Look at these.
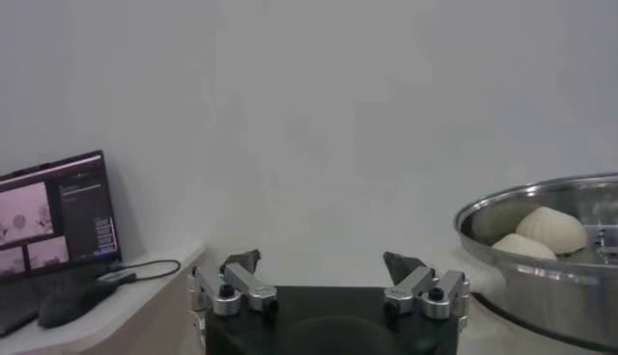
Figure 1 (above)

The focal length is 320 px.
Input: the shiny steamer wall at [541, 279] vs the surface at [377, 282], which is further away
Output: The surface at [377, 282] is further.
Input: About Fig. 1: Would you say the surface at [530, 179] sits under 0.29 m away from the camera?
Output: No.
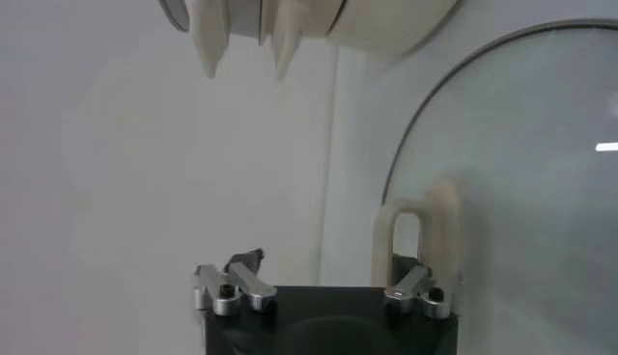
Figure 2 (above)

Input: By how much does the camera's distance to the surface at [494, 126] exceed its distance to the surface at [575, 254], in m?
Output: Depth difference is 0.052 m.
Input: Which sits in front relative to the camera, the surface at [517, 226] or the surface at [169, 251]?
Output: The surface at [517, 226] is in front.
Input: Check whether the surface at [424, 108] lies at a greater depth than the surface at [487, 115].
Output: Yes.
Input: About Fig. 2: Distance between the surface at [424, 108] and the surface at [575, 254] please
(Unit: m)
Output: Roughly 0.170 m.
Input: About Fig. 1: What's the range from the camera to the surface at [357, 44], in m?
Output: Looks like 0.655 m.
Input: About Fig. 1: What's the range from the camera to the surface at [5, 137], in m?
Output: I'd estimate 0.773 m.
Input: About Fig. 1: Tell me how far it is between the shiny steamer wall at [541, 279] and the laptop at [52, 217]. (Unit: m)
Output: It comes to 0.933 m.
